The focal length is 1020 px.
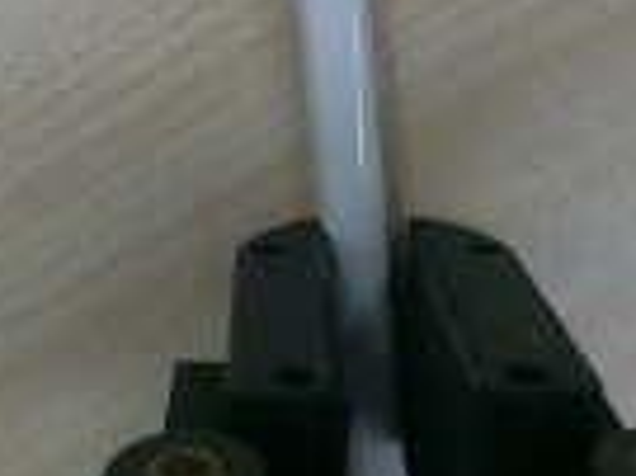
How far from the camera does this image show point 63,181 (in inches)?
4.03

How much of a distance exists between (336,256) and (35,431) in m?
0.040

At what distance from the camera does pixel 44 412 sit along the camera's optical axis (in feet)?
0.360

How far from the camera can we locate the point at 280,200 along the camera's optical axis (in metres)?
0.104

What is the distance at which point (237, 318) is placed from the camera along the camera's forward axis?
0.078 meters

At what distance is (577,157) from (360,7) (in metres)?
0.027

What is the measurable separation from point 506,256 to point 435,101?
0.76 inches

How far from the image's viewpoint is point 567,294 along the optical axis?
108 millimetres

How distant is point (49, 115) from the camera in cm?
10.0

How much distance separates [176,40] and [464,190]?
3.2 cm

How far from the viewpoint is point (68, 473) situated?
112mm

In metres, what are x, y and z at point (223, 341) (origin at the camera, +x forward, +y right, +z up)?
(0.108, -0.010, -0.011)

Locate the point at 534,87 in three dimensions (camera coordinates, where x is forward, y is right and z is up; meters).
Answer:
(0.101, 0.021, 0.015)

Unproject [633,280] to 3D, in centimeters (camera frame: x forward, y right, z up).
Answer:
(10.8, 3.3, -0.4)

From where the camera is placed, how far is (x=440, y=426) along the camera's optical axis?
0.081 metres

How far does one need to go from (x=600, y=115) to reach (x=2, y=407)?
0.229 feet

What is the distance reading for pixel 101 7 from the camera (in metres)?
0.097
